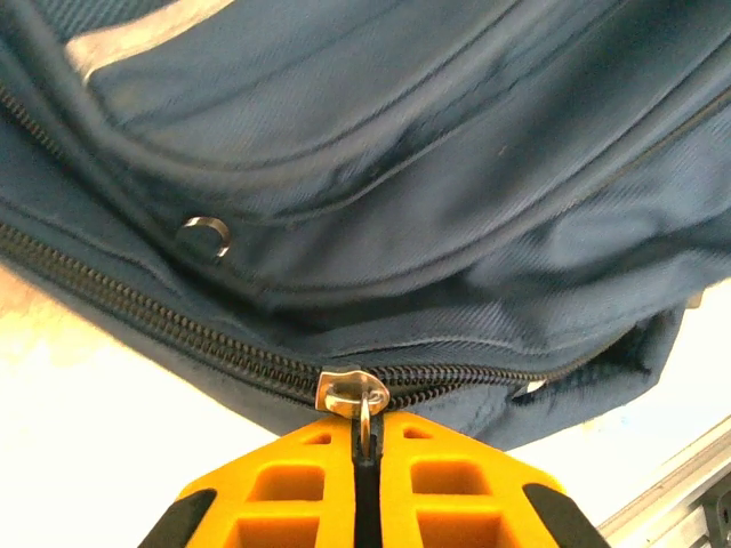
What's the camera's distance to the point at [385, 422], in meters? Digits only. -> 0.084
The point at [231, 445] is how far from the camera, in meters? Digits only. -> 0.194
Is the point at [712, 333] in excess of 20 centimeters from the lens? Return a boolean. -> true
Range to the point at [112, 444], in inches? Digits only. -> 6.8
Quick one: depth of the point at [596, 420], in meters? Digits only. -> 0.297
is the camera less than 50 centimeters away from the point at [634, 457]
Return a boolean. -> true
